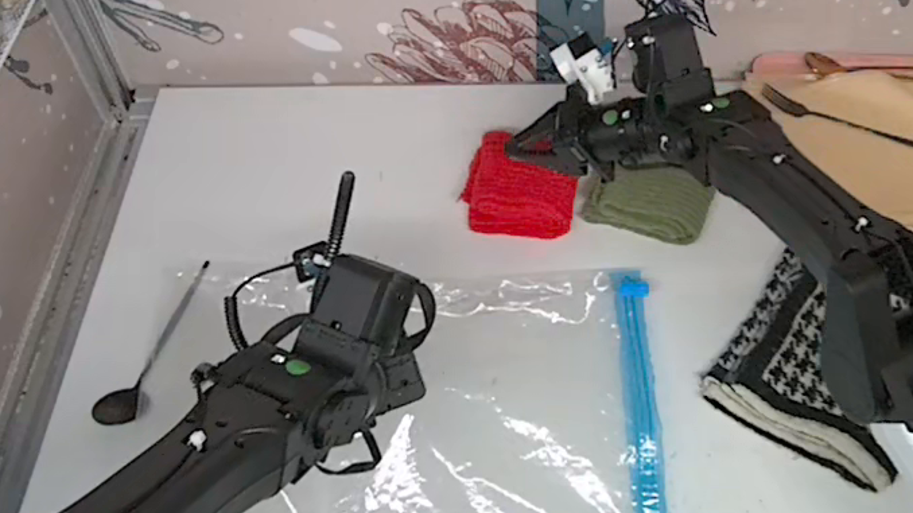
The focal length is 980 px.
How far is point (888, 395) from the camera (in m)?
0.682
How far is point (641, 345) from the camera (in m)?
0.962
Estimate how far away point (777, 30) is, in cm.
124.5
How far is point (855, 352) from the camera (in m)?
0.672
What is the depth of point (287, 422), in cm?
58.8
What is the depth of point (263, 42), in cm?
124.2
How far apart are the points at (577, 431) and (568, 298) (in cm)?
15.6
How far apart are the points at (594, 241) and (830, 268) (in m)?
0.429
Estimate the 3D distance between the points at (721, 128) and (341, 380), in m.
0.383
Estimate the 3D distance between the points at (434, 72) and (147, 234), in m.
0.404
